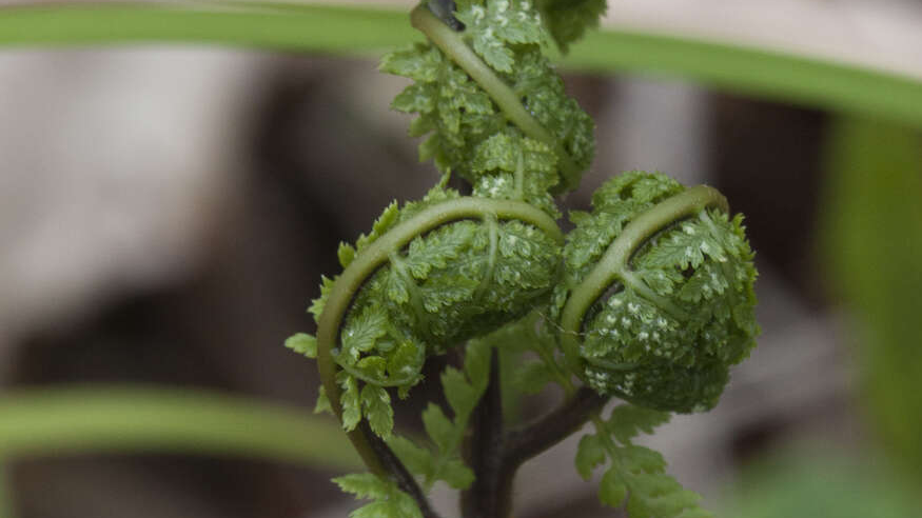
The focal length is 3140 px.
How far is it from the rolled frond ball at (434, 287) over to the dark fern stalk at (579, 277)? Answer in centimetres.
0.9 cm

How long is the rolled frond ball at (434, 287), as best you can tell? Answer in centimetres.
1.4 cm

